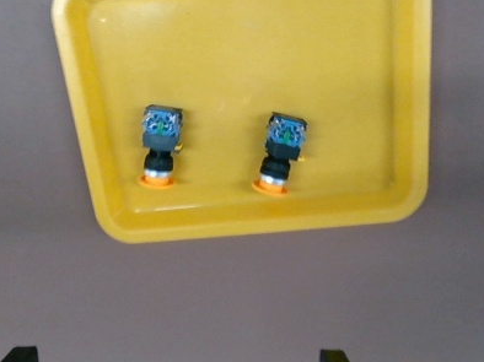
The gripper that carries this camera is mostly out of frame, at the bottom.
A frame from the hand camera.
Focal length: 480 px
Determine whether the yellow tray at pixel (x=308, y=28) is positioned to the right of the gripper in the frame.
yes
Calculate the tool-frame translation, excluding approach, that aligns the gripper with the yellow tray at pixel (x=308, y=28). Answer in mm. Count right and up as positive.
101, 175
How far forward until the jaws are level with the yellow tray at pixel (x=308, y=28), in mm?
303
